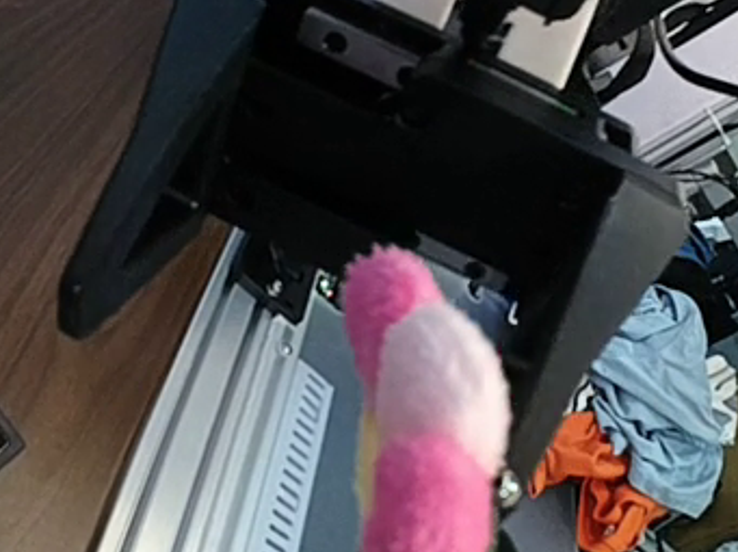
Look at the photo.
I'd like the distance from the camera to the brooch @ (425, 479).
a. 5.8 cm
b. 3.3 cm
a
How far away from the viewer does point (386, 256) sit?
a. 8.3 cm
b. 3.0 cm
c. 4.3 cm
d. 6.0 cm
a
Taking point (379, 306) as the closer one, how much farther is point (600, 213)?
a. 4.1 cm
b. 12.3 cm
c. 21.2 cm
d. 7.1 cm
d
